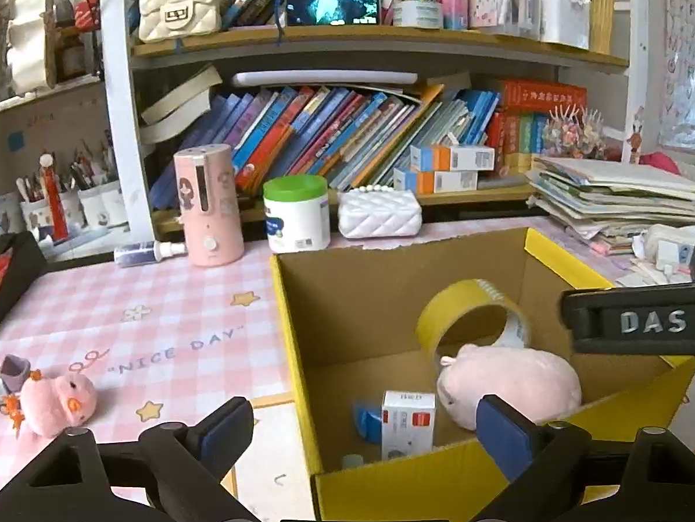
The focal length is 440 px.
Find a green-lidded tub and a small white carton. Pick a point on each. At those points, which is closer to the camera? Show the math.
Green-lidded tub: at (296, 214), depth ≈ 57.8 cm
Small white carton: at (407, 419), depth ≈ 24.3 cm
Depths: 24.3 < 57.8
Closer: small white carton
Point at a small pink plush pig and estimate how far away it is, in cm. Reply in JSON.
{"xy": [55, 402], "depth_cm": 29.2}
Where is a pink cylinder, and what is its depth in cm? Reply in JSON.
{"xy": [209, 203], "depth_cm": 54.9}
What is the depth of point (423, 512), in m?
0.187
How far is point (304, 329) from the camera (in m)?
0.372
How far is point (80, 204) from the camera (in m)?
0.725
